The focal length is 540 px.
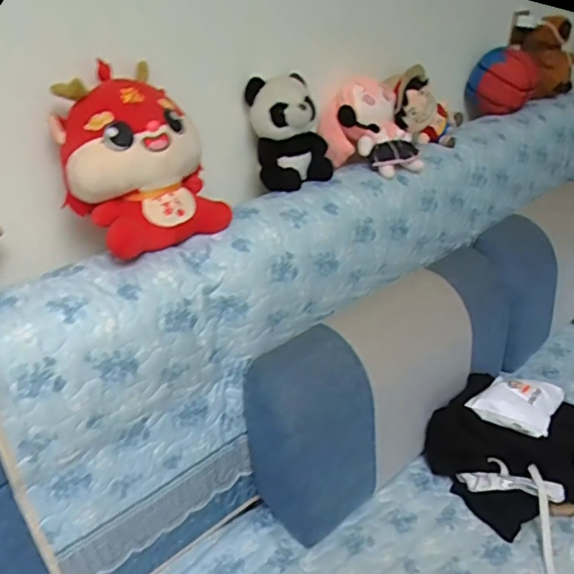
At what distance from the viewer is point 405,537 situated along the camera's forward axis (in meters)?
1.006

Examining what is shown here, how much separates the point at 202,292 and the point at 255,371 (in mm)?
160

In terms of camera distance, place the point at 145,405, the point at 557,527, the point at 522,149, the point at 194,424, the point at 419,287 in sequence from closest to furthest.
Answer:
the point at 145,405
the point at 194,424
the point at 557,527
the point at 419,287
the point at 522,149

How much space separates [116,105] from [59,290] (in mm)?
267

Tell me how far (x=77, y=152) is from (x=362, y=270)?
563 mm

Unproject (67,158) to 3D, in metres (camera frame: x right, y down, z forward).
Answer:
(-0.306, -0.180, 0.751)

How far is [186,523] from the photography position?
97.5cm

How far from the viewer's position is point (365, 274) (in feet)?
3.537

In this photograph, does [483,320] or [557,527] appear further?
[483,320]

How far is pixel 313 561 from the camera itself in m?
0.975

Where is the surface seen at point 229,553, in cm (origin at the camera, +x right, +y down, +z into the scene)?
(-10.6, 49.1, 98.8)

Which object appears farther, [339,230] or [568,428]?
[568,428]

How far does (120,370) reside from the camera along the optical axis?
0.752m

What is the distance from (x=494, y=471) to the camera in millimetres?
1039

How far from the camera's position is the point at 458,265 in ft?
3.974

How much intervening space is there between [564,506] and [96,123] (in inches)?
41.78

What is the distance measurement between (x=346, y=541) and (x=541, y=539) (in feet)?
1.180

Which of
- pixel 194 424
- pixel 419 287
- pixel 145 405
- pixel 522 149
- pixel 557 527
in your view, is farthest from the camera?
pixel 522 149

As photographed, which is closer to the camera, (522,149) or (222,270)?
(222,270)

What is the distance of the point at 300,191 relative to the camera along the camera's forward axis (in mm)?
1011

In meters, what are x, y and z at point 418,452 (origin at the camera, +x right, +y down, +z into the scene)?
(0.283, 0.355, 1.153)

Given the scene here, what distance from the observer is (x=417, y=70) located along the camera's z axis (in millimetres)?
1215

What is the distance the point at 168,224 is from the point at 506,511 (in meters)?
0.817
